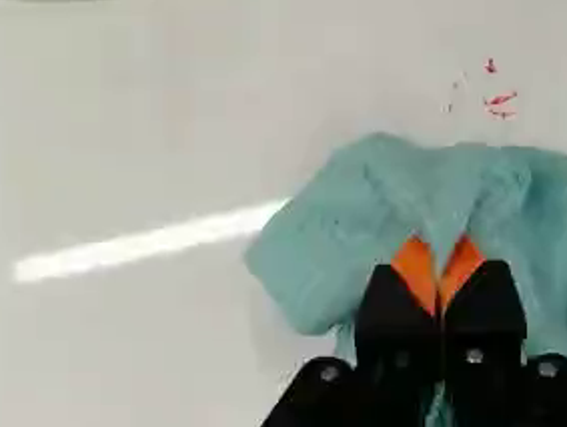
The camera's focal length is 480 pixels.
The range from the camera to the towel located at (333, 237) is 7.9 inches.
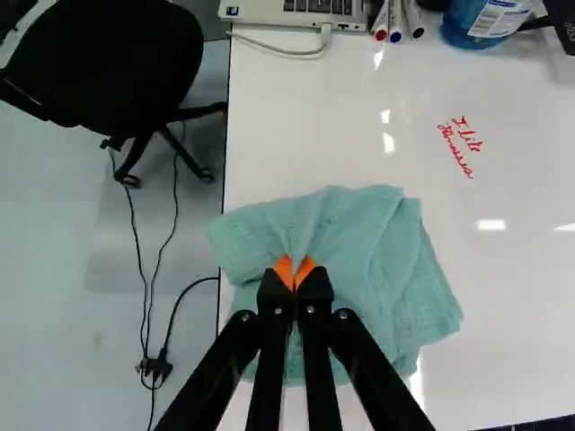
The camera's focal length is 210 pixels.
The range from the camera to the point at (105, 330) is 37.6 inches.
